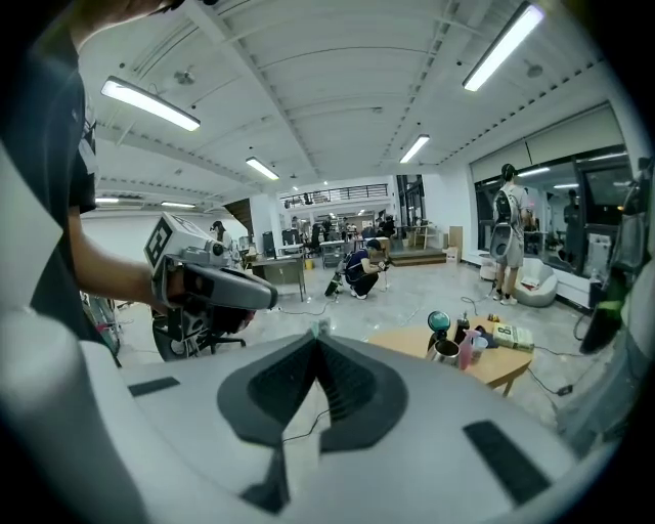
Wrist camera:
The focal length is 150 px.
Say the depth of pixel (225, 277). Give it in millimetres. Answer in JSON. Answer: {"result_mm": 139}
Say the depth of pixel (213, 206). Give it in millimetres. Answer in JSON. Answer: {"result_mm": 4337}
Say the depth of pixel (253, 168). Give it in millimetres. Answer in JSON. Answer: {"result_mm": 3176}
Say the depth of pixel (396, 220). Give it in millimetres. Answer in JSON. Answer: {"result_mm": 4778}
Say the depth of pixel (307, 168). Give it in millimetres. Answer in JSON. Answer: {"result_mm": 3524}
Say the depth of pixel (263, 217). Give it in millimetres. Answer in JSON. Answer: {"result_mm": 4770}
